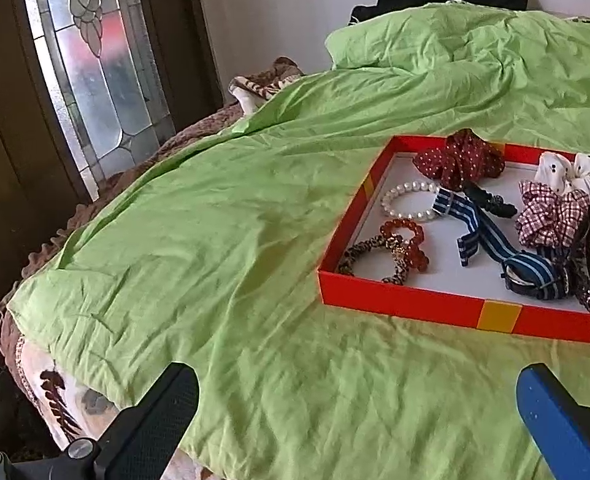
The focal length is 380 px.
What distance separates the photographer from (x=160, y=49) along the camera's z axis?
0.986 meters

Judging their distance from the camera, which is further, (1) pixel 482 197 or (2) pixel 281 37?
(2) pixel 281 37

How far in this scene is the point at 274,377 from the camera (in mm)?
224

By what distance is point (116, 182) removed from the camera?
1.976 feet

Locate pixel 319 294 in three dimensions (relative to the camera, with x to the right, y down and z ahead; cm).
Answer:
(1.8, 4.1, 27.8)

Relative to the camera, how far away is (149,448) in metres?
0.078

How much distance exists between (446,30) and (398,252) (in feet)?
1.912

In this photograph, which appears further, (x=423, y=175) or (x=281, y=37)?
(x=281, y=37)

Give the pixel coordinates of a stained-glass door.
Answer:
(79,0)

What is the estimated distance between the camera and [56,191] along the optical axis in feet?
2.596

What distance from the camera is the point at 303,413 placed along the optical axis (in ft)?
0.668

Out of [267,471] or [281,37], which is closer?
[267,471]

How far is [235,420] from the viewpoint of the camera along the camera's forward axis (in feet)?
0.687

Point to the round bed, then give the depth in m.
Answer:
[215, 276], 0.313 m

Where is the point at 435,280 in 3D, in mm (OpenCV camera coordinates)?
(104, 30, 267)

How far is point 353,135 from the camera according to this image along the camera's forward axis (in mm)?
526

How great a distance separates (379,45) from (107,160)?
74.6 cm

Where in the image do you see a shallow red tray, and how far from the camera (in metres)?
[491,314], 0.213 metres

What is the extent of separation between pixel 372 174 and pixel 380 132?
176mm

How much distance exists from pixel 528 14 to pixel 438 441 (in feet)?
2.583
